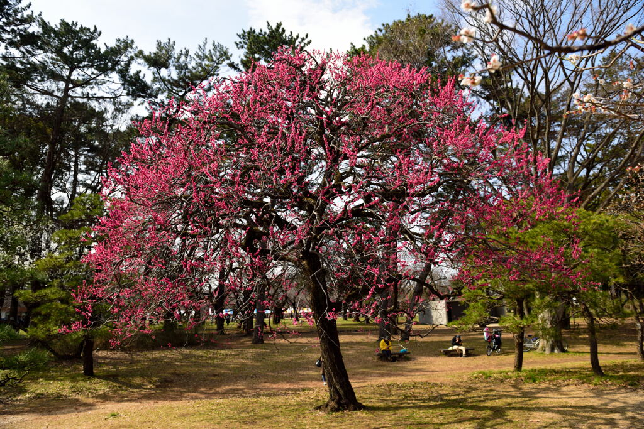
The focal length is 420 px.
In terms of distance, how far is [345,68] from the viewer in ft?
32.7

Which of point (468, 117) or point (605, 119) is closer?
point (468, 117)

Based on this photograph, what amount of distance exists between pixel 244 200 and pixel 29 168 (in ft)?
73.6

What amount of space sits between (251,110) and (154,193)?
107 inches

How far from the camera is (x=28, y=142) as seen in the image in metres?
14.9

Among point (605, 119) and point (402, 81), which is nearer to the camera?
point (402, 81)

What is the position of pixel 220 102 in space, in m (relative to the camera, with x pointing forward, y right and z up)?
(9.55, -2.33, 2.57)

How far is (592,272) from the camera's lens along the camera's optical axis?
37.9 feet

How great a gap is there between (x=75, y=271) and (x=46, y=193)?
1048 centimetres

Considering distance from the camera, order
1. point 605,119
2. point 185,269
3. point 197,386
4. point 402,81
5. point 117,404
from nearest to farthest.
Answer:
point 185,269, point 402,81, point 117,404, point 197,386, point 605,119

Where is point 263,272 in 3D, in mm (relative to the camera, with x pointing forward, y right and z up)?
(7871, -1100, -1106)

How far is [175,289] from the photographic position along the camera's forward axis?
25.9ft

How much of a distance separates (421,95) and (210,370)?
14.1 m

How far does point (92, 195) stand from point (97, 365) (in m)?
7.15

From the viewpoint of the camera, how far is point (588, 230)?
1192 cm

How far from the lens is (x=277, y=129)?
30.2ft

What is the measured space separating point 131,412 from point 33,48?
19155 mm

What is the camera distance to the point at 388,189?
866 cm

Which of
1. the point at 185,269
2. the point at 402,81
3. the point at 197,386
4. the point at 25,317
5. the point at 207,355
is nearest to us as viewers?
the point at 185,269

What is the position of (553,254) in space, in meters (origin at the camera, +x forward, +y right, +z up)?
(8.83, 4.90, -0.85)

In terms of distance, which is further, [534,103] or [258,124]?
[534,103]

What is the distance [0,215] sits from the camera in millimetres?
15266

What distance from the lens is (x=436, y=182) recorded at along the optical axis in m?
8.13
